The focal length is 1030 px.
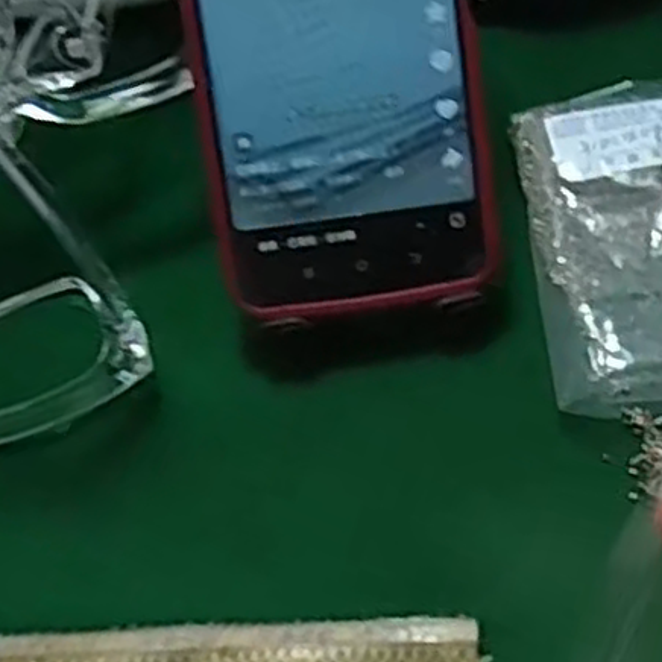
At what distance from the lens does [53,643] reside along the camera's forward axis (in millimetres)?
283

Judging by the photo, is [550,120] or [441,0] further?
[550,120]

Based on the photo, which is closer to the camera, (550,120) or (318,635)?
(318,635)

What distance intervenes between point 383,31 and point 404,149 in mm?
34

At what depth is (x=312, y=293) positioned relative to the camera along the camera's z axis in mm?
301

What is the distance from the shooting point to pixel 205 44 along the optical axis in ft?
0.932

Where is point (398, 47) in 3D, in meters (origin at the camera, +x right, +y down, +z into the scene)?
(0.019, -0.080, 0.286)

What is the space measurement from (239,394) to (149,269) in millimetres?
52

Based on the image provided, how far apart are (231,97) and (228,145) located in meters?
0.013

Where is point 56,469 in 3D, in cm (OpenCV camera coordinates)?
(-8.0, 4.0, 30.8)

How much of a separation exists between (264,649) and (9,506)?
0.086 meters

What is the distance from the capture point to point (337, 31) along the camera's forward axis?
28.5cm

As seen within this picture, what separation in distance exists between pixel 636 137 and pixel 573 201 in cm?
3.1

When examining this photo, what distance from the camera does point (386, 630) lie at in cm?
27.6

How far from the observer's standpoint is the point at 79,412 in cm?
31.2

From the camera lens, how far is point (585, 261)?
1.020 feet

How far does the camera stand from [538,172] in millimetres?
323

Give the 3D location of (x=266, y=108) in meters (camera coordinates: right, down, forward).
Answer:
(-0.018, -0.063, 0.288)

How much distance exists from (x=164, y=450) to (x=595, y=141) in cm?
16.5

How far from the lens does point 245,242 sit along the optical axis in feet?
0.973
